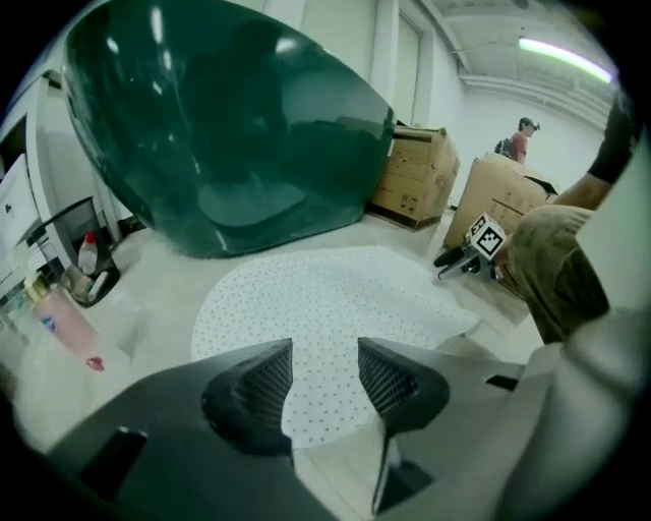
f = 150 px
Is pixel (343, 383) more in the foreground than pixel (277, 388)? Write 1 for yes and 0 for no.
0
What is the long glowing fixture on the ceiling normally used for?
It is normally used to light up the room.
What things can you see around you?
A shiny green curved object, brown boxes, bottles, a dotted white cloth, a black-and-white marker cube, people and a ceiling light.
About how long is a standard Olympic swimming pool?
50 metres.
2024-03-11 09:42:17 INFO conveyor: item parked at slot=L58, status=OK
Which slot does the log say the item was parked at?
Slot L58.
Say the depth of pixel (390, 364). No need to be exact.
That's 6 cm.
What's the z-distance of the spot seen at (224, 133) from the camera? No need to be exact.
It's roughly 21 cm from the lens.
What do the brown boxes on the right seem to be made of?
They seem to be made of cardboard.
